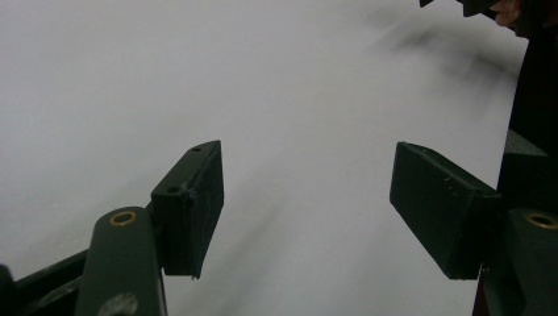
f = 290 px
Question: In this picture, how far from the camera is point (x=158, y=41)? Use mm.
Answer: ~231 millimetres.

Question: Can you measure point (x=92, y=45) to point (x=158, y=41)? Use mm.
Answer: ~47 millimetres.

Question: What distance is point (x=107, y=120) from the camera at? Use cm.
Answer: ~17.5 centimetres.

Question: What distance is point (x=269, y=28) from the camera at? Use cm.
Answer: ~28.4 centimetres.

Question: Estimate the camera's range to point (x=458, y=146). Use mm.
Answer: ~248 millimetres.

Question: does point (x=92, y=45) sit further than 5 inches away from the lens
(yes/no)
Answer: Yes.

